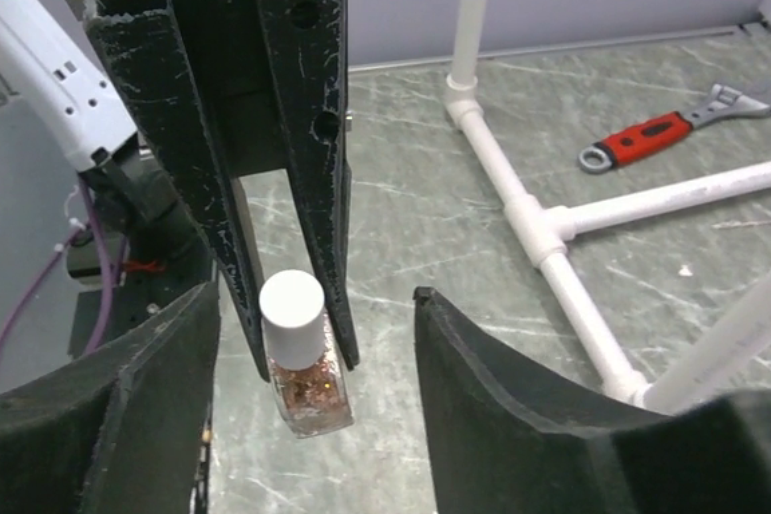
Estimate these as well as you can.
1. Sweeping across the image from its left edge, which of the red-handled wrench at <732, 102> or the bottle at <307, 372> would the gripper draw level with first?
the bottle
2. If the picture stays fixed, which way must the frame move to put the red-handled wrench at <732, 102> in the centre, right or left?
right
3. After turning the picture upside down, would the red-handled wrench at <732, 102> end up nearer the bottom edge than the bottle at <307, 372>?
yes
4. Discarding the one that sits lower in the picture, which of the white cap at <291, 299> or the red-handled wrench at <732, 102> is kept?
the red-handled wrench
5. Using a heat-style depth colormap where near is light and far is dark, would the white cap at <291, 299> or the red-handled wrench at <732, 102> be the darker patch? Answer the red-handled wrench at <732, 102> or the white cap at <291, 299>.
the red-handled wrench
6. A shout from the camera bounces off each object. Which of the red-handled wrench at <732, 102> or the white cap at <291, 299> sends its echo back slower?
the red-handled wrench
